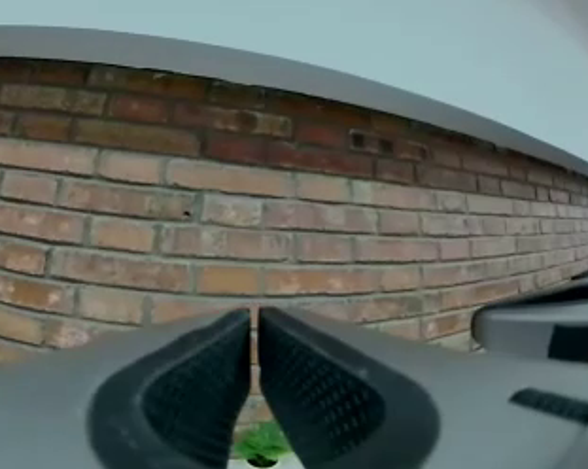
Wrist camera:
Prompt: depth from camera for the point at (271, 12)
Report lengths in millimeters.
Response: Roughly 367mm.

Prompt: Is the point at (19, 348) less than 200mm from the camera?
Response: no

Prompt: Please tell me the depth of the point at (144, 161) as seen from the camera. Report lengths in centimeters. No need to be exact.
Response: That's 42cm.

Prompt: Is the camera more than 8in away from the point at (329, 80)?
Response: yes

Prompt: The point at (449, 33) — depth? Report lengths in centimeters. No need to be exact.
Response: I'd say 54cm.

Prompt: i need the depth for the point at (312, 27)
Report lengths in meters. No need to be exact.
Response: The depth is 0.39m.

